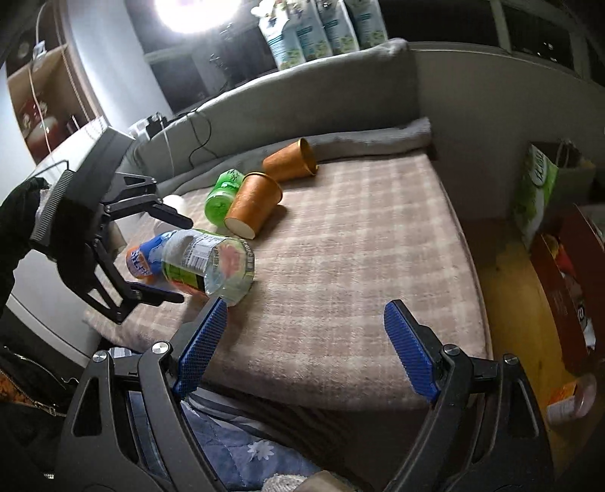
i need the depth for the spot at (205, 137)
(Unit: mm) Depth: 516 millimetres.
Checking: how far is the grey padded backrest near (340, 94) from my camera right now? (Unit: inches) About 15 inches from the camera.
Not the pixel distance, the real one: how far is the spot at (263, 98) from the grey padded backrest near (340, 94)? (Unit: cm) Estimated: 16 centimetres.
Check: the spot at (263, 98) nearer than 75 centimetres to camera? yes
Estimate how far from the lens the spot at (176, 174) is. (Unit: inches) Approximately 25 inches.
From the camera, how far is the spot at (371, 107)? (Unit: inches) Estimated at 15 inches.
